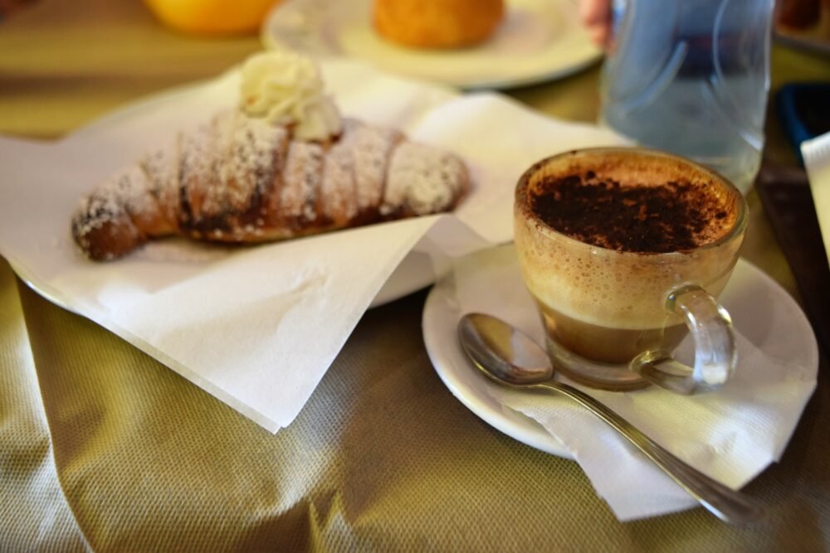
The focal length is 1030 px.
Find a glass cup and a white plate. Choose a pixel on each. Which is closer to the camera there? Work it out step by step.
Glass cup: at (630, 267), depth ≈ 30.4 cm
White plate: at (740, 302), depth ≈ 35.3 cm
Comparison: 30.4 < 35.3
Answer: glass cup
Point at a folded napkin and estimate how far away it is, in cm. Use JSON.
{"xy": [656, 412], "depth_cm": 31.5}
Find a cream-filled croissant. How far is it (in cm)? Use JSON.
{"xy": [267, 181], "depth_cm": 40.3}
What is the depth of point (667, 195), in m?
0.344
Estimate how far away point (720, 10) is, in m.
0.420
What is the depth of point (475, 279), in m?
0.375
